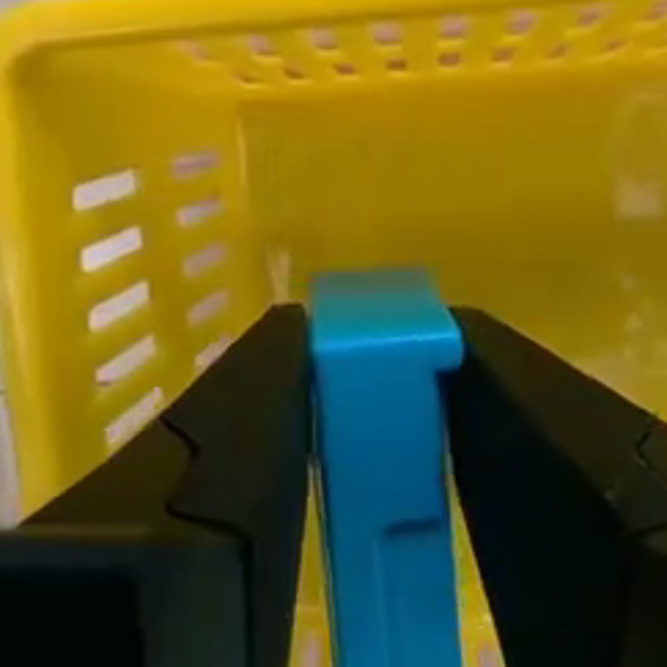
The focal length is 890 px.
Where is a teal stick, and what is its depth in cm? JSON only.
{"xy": [385, 448], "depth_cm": 9.3}
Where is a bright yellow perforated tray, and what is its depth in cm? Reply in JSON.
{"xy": [561, 201], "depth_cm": 13.4}
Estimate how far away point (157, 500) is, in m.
0.06
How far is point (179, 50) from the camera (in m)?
0.09
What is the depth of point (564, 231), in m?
0.13
